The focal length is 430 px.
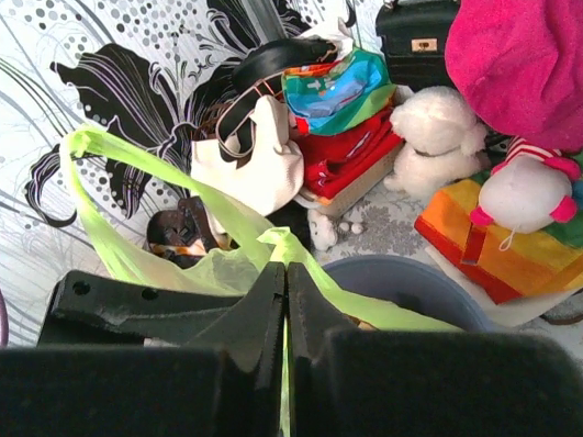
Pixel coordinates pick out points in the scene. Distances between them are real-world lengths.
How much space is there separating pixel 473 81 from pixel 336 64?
15.40 inches

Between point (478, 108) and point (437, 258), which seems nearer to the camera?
point (478, 108)

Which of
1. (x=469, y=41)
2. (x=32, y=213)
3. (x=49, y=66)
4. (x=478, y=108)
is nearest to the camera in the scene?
(x=469, y=41)

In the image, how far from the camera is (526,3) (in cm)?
44.4

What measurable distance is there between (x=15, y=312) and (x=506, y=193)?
0.891m

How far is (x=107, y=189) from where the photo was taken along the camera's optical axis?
846mm

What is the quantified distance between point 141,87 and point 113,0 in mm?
156

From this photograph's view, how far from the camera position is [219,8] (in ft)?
2.878

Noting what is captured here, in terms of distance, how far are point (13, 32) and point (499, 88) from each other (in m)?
0.704

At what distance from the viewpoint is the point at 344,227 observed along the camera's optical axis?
84.7cm

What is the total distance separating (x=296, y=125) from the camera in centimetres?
81.0

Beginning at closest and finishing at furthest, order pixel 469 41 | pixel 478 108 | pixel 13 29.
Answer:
pixel 469 41, pixel 478 108, pixel 13 29

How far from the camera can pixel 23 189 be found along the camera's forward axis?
73.4 centimetres

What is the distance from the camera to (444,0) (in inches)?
23.53

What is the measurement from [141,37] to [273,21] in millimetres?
302

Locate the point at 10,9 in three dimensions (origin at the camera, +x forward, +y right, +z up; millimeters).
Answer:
(627, -425, 316)

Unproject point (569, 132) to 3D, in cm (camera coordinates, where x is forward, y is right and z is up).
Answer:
(55.0, 35.8, 11.1)

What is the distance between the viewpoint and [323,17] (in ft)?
2.776

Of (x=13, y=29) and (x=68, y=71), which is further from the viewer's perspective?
(x=68, y=71)

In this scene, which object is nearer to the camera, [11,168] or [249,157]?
[11,168]

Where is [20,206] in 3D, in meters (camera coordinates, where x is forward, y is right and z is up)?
(0.740, -0.480, 0.020)

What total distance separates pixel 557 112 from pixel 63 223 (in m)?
0.822

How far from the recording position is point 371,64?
81.9 centimetres
